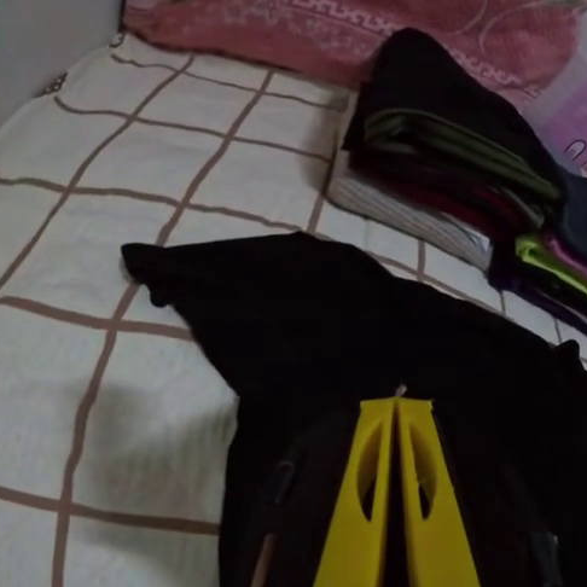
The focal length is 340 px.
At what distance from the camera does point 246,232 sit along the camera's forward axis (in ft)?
1.535

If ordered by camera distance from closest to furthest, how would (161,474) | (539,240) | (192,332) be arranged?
(161,474) < (192,332) < (539,240)

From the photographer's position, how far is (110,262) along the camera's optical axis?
39.6cm

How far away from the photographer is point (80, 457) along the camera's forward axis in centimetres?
27.8

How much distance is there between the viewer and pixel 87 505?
254 millimetres

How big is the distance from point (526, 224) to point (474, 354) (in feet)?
0.780

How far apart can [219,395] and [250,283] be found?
134 millimetres

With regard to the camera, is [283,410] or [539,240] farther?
[539,240]

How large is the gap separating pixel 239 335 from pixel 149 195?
25.5 cm

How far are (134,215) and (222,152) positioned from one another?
18.7 centimetres

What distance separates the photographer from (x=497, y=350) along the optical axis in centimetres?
42.9

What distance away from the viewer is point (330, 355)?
36.2 centimetres

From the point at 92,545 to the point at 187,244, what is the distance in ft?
1.123

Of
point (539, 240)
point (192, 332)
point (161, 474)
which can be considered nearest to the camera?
point (161, 474)

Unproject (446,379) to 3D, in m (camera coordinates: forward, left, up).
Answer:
(0.385, -0.190, -0.102)

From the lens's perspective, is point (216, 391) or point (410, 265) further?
point (410, 265)

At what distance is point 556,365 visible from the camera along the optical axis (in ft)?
1.517

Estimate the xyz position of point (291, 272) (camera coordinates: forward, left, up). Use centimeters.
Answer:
(42.4, 0.3, 2.6)

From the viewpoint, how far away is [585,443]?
388 millimetres

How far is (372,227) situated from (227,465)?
0.409 metres

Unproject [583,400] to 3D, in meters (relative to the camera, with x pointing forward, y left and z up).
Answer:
(0.435, -0.516, -0.157)

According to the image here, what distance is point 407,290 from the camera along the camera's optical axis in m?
0.442

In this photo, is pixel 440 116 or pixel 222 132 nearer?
pixel 440 116
